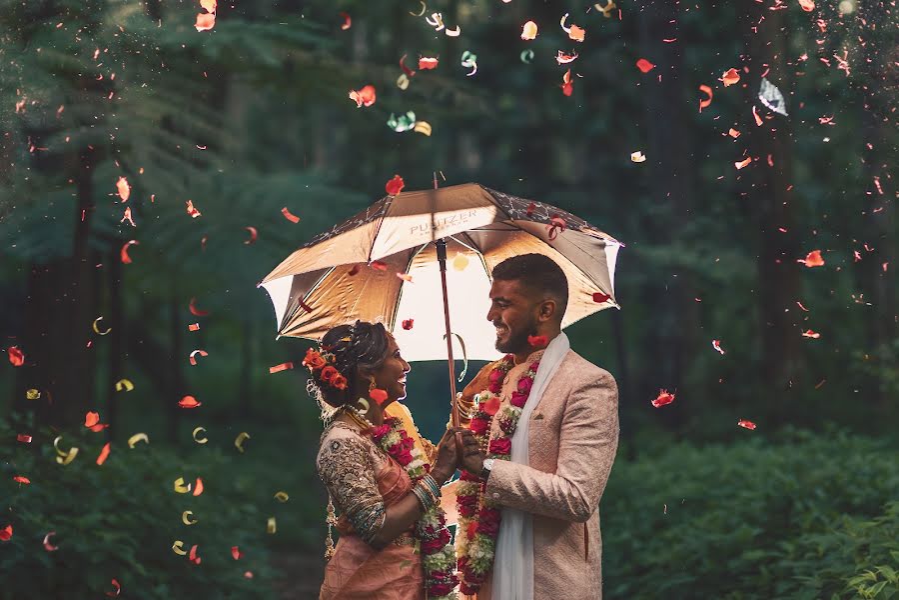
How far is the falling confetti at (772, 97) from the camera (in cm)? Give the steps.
Edge pixels: (759, 88), (787, 113)
True size ≈ 36.4 cm
Size in pixels = sqrt((787 - 759)^2 + (113 - 88)^2) = 38 px
Focal length ≈ 1130 px
Distance from the camera = focal length * true size / size in pixels = 1130 * 36.4 / 38 = 1082.4 cm
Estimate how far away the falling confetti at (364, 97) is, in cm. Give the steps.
Edge pixels: (348, 96), (376, 96)
True size ≈ 19.9 cm
Size in pixels = 376 - 348 = 28 px
Distance from the camera = focal length * true size / size in pixels = 1130 * 19.9 / 28 = 803.1 cm
